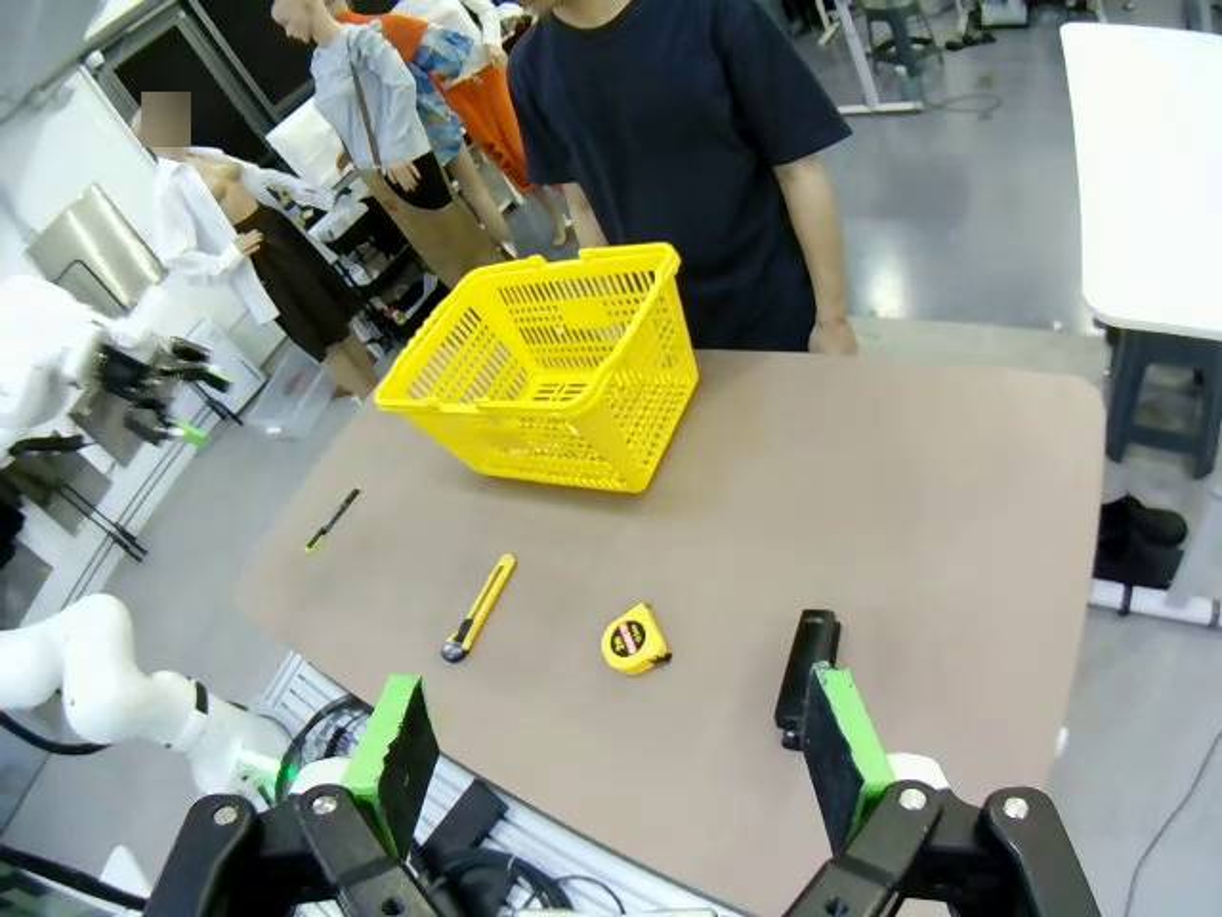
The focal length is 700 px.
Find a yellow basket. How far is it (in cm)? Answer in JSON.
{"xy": [554, 373], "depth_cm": 100.6}
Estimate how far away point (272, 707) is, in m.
1.06
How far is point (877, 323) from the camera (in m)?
2.07
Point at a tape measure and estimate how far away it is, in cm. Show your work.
Location: (634, 648)
Endpoints: (604, 656), (659, 629)
Size in pixels = sqrt((659 - 604)^2 + (656 - 629)^2) = 61 px
Actual size: about 6.0 cm
Depth = focal length * actual size / size in pixels = 700 * 6.0 / 61 = 68.9 cm
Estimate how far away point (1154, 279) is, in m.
0.65
